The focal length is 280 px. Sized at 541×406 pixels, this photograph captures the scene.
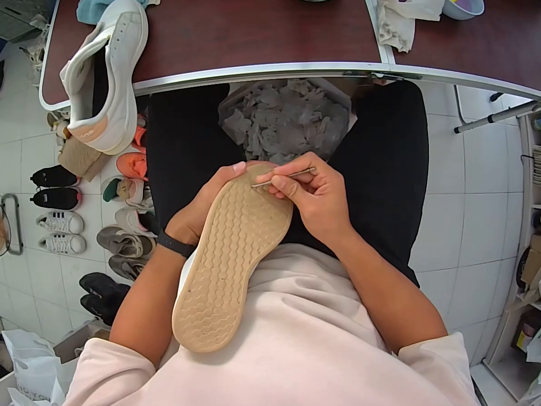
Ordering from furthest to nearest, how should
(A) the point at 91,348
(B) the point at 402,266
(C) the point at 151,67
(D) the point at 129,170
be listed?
(D) the point at 129,170
(B) the point at 402,266
(C) the point at 151,67
(A) the point at 91,348

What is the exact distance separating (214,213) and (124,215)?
712mm

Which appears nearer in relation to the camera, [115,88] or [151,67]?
[115,88]

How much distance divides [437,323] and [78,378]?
482 millimetres

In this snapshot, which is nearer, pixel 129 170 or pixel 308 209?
pixel 308 209

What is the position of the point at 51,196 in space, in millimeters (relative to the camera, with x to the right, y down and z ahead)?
(-906, -14, 902)

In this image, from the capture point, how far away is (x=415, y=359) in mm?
286

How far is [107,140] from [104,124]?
29mm

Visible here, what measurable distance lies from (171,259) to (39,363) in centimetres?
61.3

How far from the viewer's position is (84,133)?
0.873ft

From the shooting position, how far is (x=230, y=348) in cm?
30.2

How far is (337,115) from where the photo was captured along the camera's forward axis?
69.5 centimetres

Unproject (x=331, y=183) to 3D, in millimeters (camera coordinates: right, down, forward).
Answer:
(74, -22, 332)

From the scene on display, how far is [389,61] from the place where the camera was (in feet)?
1.08

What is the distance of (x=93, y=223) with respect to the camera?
994 mm

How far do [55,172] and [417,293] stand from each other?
1.24m

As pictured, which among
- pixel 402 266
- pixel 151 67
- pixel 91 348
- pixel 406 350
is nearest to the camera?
pixel 91 348

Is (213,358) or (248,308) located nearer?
(213,358)

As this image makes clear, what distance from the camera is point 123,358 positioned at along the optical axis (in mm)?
288

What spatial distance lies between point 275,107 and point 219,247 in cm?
54.6

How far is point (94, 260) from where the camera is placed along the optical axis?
1.01 meters

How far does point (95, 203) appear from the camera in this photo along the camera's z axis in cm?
98.7

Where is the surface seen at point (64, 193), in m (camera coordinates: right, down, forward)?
(-0.833, -0.028, 0.912)
